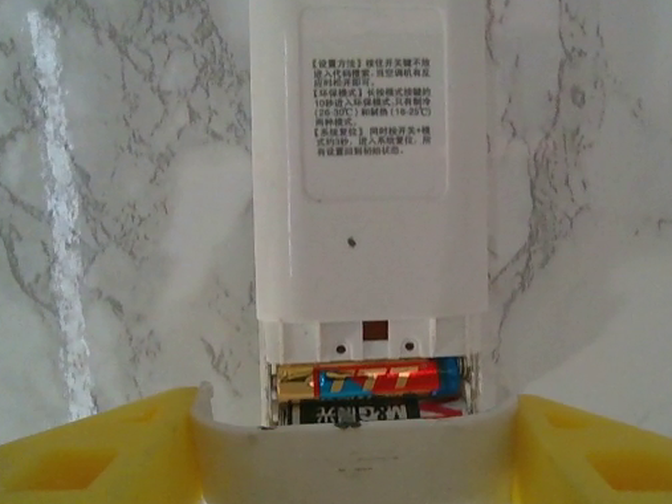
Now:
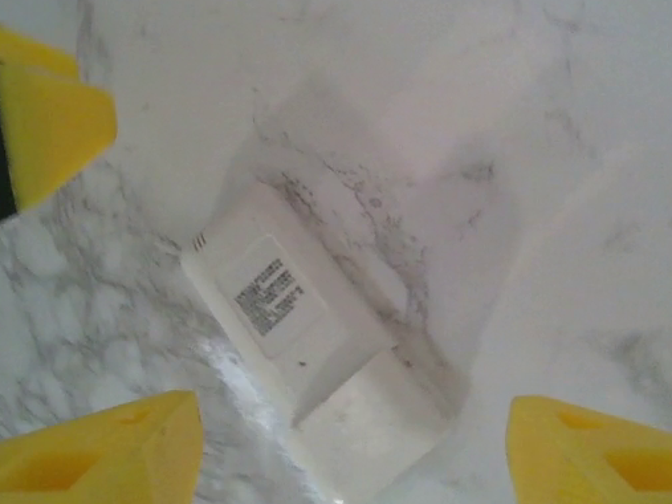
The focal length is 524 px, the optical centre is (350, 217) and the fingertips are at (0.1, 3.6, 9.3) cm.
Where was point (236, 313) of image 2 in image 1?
[298, 84]
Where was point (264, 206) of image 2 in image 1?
out of view
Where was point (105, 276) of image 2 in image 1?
out of view
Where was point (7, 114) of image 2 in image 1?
out of view
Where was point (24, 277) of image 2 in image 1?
out of view
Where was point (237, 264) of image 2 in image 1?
[356, 11]
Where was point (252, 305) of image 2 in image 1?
[335, 94]
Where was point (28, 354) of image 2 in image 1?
out of view
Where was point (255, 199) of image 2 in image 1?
out of view
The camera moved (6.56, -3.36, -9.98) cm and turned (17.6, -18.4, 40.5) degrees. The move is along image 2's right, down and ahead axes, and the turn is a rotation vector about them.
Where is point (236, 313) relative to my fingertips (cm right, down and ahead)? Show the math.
In image 1: (298, 84)
Lens distortion: small
With the camera's turn undone = (298, 84) rotated by (-17.6, 18.4, -40.5) degrees = (437, 243)
Shift in x = 437 - 236 = 201 px
Pixels from centre = 437 - 350 = 87 px
Depth = (focal length * move right - pixels from centre * move ahead) / shift = (524 * 6.56 - 87 * (-9.98)) / 201 = (3437.44 - (-868.26)) / 201 = 4305.7 / 201 = 21.4 cm
Right of the camera = (x - centre x) * depth / focal length = (236 - 350) * 21.4 / 524 = -4.7 cm
Down from the camera = (y - centre y) * depth / focal length = (313 - 217) * 21.4 / 524 = 3.9 cm
From the fingertips = (right, down, depth) - fingertips = (-4.7, 3.9, 21.4) - (0.1, 3.6, 9.3) = (-4.8, 0.3, 12.1) cm
Would closing now pinch that exact spot? no
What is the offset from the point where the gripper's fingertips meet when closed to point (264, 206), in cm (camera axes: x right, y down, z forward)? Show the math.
In image 1: out of view, so can't triangulate
Depth ≈ 22.1 cm
Right of the camera = (x - centre x) * depth / focal length = (264 - 350) * 22.1 / 524 = -3.6 cm
Down from the camera = (y - centre y) * depth / focal length = (206 - 217) * 22.1 / 524 = -0.5 cm
From the fingertips = (right, down, depth) - fingertips = (-3.6, -0.5, 22.1) - (0.1, 3.6, 9.3) = (-3.7, -4.1, 12.8) cm
Would closing now pinch that exact spot? no
